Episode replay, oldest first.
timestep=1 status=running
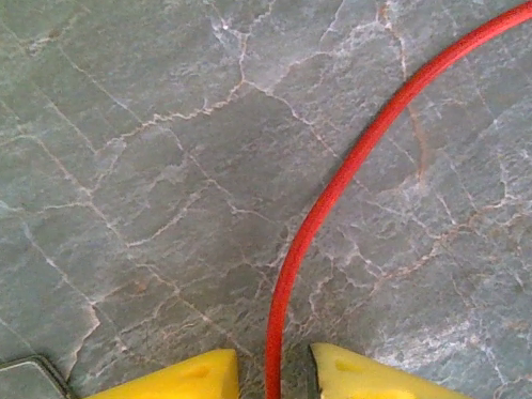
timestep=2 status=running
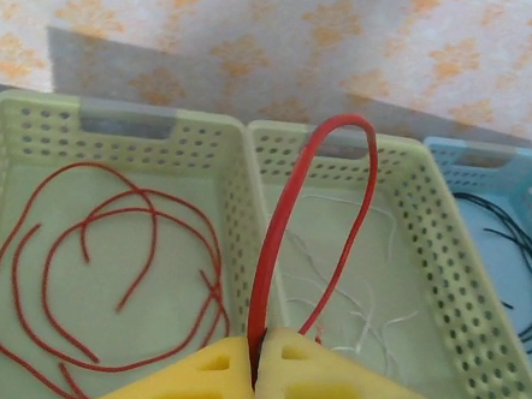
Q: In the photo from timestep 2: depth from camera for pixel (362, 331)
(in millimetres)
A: 443 mm.
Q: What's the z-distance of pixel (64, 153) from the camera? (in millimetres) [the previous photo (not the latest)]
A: 85 mm.
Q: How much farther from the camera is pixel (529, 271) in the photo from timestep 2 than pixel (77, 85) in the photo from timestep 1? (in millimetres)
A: 494 mm.
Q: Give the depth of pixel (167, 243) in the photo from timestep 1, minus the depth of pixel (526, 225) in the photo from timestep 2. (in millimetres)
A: -531 mm.
